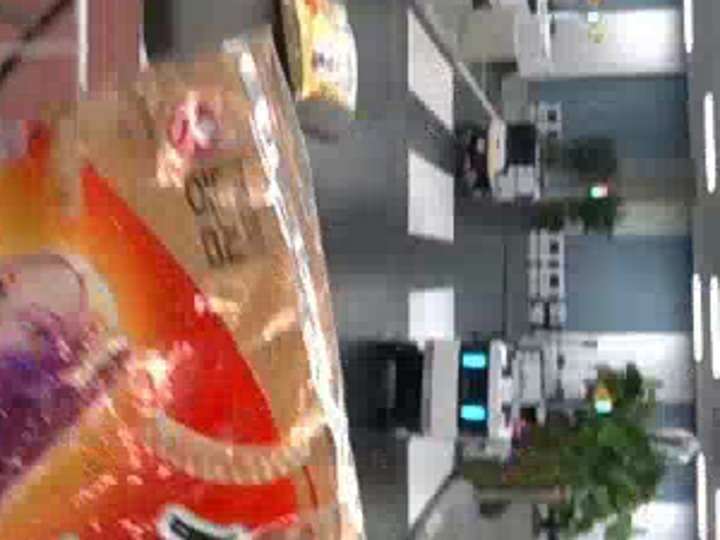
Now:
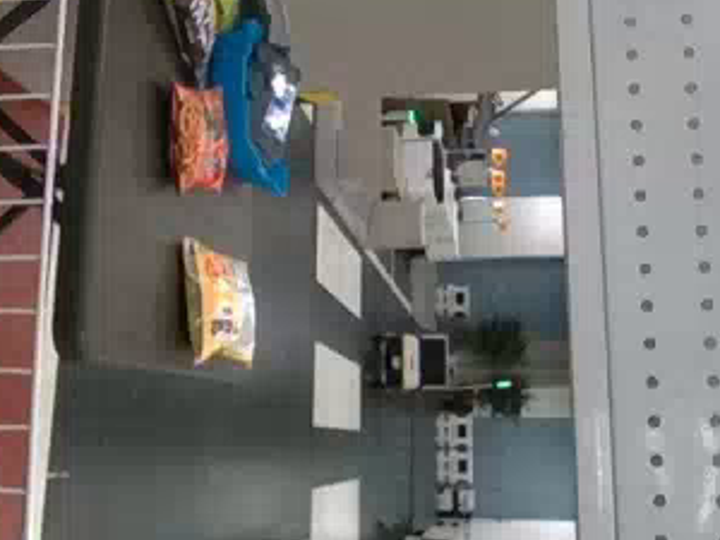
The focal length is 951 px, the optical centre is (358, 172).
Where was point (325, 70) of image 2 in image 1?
out of view
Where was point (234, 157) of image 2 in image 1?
out of view
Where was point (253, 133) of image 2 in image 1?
out of view
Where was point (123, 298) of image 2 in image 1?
[217, 15]
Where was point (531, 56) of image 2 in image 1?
out of view
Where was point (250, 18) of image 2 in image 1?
out of view
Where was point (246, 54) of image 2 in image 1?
out of view
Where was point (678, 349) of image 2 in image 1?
out of view
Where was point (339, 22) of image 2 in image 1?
out of view
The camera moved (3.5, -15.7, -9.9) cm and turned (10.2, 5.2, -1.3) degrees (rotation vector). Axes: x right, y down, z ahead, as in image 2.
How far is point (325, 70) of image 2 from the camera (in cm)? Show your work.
In image 1: out of view, so can't triangulate
Depth ≈ 231.8 cm
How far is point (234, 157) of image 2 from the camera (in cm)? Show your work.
In image 1: out of view, so can't triangulate
Depth ≈ 168.7 cm
